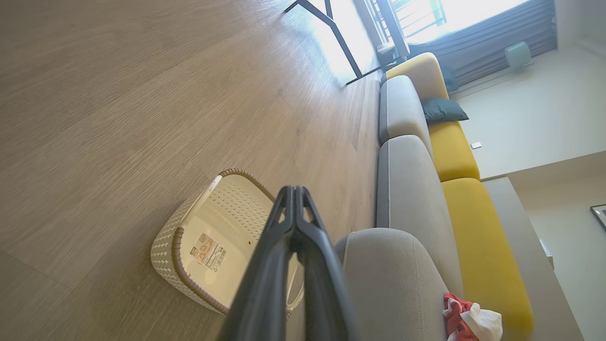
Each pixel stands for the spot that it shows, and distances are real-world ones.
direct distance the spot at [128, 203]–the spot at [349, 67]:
184.2cm.
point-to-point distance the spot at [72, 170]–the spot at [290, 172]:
60.1cm.
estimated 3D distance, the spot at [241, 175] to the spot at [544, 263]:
206.2cm.
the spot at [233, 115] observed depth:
72.3cm.
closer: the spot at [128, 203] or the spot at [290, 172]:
The spot at [128, 203].
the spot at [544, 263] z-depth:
142.0cm.
